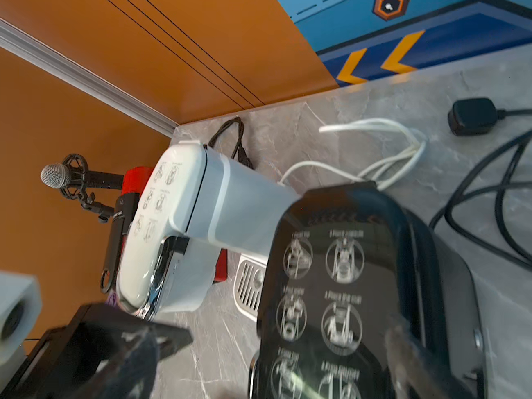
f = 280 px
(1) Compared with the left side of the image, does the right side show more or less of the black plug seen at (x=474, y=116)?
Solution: more
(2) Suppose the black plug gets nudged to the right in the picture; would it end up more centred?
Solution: no
